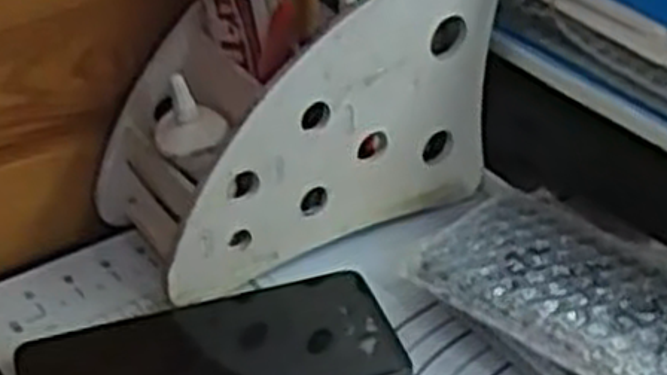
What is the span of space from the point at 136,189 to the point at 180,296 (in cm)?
7.3

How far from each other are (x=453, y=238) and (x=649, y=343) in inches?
3.96

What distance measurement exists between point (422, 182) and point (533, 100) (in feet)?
0.23

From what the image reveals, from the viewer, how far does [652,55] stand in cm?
50.5

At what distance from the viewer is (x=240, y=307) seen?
0.54m

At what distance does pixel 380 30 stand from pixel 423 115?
6.3cm

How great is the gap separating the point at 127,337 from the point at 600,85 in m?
0.25

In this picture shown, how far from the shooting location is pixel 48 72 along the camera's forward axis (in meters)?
0.51

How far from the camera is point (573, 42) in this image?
534mm

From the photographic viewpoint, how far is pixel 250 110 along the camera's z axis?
48.8cm

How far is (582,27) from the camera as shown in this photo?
1.738 ft

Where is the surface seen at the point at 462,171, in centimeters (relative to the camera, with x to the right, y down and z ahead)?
(6.6, -0.8, 58.3)

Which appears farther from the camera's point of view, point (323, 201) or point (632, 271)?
point (323, 201)

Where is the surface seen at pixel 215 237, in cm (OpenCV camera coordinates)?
(-5.4, 2.3, 51.8)

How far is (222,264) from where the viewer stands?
52.9 cm

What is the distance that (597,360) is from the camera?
0.45 m

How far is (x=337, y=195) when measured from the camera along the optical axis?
54.9 centimetres

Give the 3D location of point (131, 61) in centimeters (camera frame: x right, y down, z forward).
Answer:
(-9.4, -5.8, 53.5)

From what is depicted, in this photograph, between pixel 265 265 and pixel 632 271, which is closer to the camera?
pixel 632 271

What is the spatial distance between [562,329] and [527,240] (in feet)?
0.18
